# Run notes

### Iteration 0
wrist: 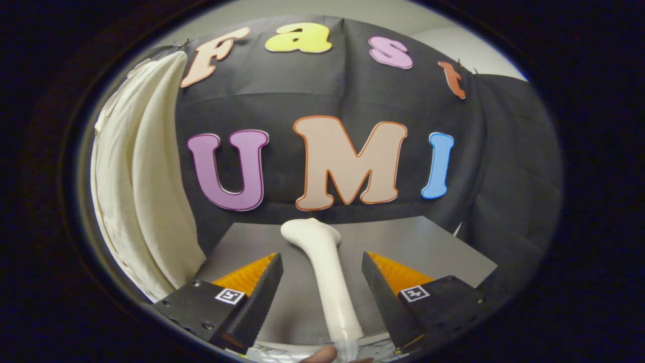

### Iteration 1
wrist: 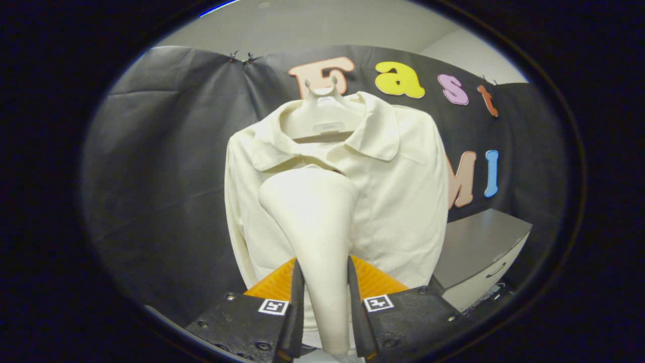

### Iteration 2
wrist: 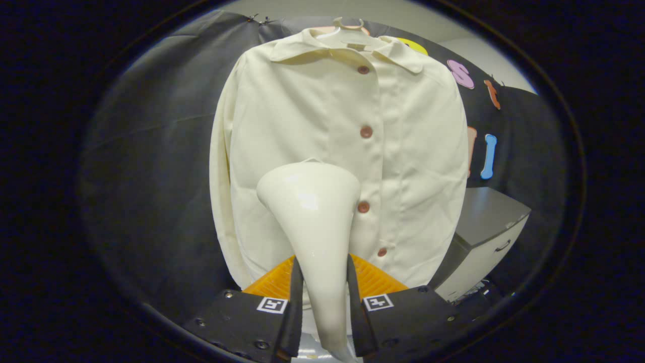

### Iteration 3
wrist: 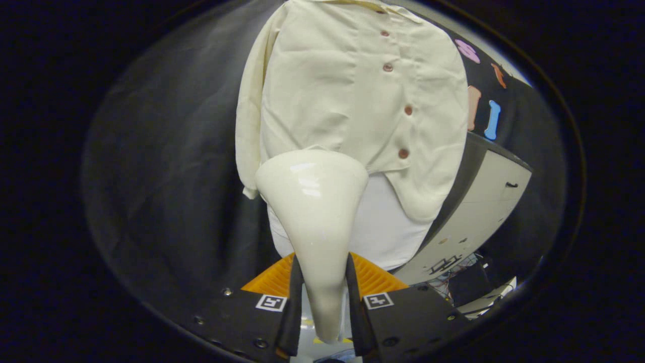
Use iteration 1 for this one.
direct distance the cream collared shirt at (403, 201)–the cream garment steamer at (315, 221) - 16.4 cm.
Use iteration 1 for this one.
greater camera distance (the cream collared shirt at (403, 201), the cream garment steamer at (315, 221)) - The cream collared shirt.
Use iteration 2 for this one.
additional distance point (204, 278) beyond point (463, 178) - 11.1 cm.
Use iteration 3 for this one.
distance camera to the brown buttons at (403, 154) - 23.2 cm.
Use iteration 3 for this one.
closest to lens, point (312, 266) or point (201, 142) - Point (312, 266).
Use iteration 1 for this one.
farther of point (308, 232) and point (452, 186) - Point (452, 186).
